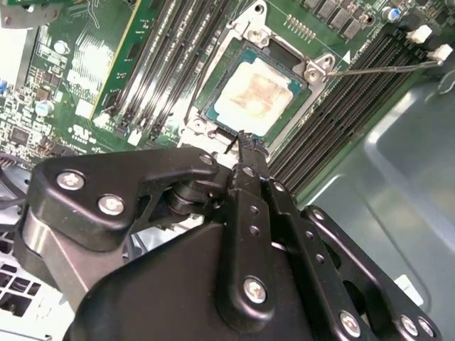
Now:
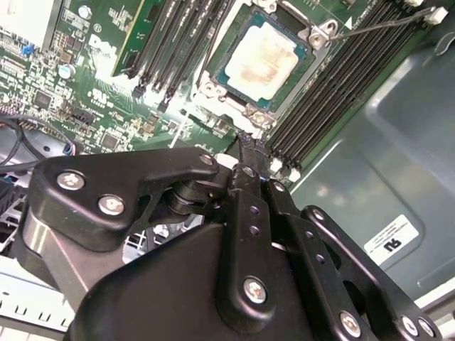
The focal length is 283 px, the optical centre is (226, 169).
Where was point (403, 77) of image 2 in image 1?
[404, 111]
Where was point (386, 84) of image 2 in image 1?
[386, 118]
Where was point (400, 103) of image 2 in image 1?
[401, 142]
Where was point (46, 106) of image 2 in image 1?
[24, 142]
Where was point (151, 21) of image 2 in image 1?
[133, 59]
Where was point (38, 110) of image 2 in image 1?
[16, 146]
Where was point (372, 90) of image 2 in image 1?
[372, 124]
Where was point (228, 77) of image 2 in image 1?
[217, 114]
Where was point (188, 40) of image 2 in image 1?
[174, 76]
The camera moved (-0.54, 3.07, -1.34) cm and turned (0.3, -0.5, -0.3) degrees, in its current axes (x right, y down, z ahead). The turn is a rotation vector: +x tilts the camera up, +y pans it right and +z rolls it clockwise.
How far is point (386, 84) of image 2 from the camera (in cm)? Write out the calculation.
Same point in image 1: (386, 118)
Lens distortion: small
Corrected for the turn = (386, 118) rotated by (-0.3, 0.5, 0.3) degrees = (389, 120)
Shift in y = 120 - 84 = 36 px
Pixels from centre = 120 - 169 = -49 px
Depth = (focal length × move down - pixels from centre × move ahead) / shift = (283 × 3.07 - (-49) × (-1.34)) / 36 = (868.81 - 65.66) / 36 = 803.15 / 36 = 22.3 cm
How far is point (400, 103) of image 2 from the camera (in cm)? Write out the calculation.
Same point in image 1: (401, 142)
Lens distortion: small
Corrected for the turn = (401, 142) rotated by (-0.3, 0.5, 0.3) degrees = (404, 144)
Shift in y = 144 - 103 = 41 px
Pixels from centre = 144 - 169 = -25 px
Depth = (focal length × move down - pixels from centre × move ahead) / shift = (283 × 3.07 - (-25) × (-1.34)) / 41 = (868.81 - 33.5) / 41 = 835.31 / 41 = 20.4 cm
